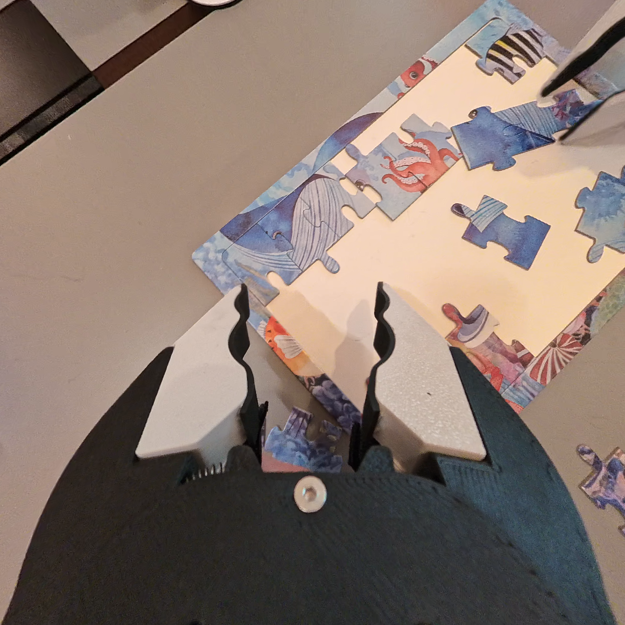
how about the puzzle tray at column 423, row 263, is it farther than 10 cm from the camera
True or false?
=> True
What distance is the grey table at column 118, row 219 from the camera at (cm)?
=> 18.3 cm
Estimate the camera's range to point column 568, row 134. I need it in cm.
=> 17.4 cm
What depth does the camera see point column 215, row 179 at (cm)?
=> 18.5 cm
Is point column 526, row 438 less than 3 cm out from the lens? True or false?
=> False
